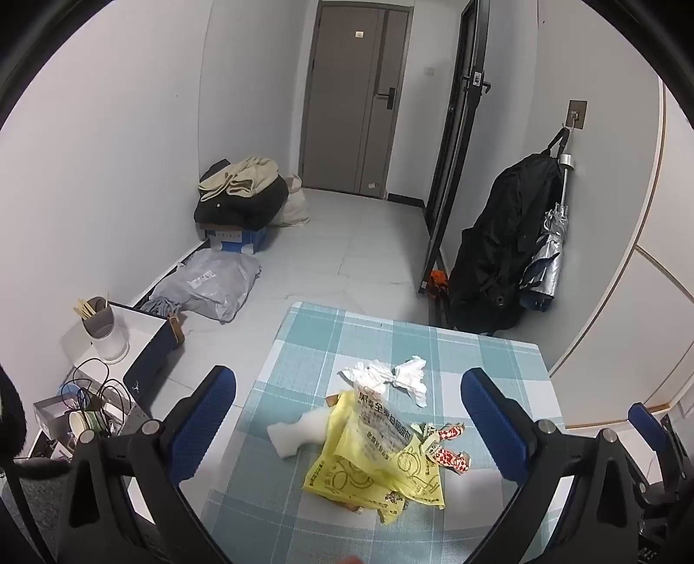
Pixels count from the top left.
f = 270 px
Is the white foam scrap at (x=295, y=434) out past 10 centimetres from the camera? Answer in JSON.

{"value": true}

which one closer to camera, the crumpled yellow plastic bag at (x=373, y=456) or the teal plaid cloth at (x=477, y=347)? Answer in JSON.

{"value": "crumpled yellow plastic bag"}

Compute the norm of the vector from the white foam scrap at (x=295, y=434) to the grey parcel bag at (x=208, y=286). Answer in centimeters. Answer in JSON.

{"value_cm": 77.0}

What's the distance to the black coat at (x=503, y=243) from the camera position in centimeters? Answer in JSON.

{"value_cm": 45.3}

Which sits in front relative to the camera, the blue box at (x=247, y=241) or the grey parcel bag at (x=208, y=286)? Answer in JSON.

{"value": "grey parcel bag"}

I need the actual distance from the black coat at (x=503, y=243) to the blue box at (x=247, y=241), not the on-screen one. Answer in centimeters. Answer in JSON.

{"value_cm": 112.9}

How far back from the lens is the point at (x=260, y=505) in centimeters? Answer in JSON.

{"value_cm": 17.7}

